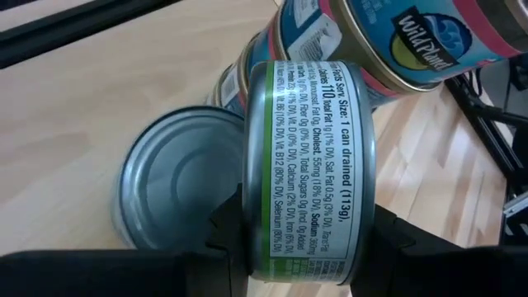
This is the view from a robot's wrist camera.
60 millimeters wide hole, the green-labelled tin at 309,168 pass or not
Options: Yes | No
Yes
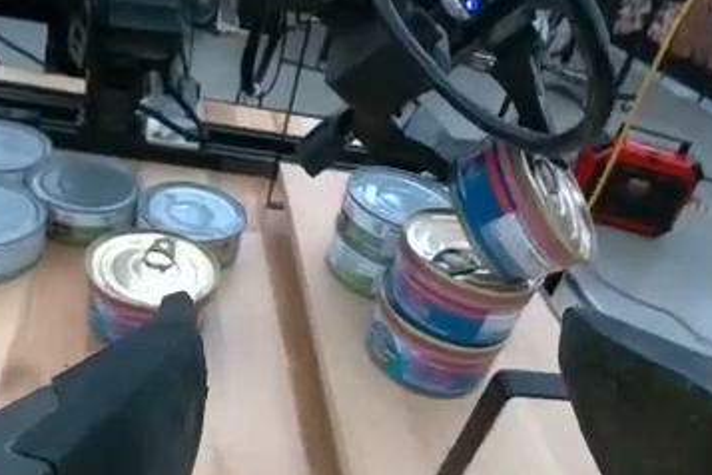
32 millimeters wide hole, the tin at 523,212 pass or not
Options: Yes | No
No
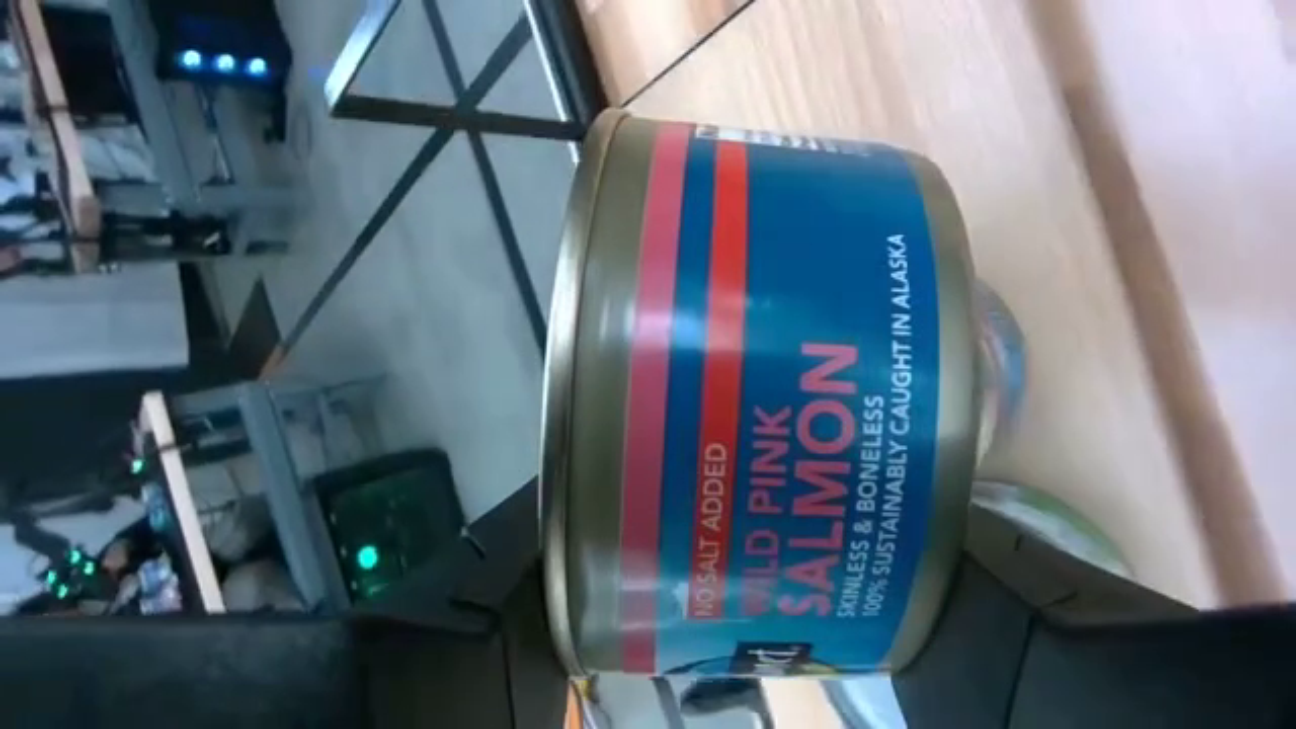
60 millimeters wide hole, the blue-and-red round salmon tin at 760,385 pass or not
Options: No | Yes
Yes
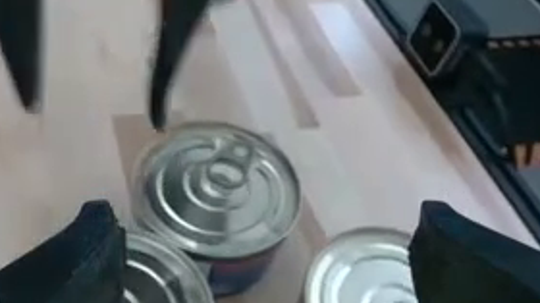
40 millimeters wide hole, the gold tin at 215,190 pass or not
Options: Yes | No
No
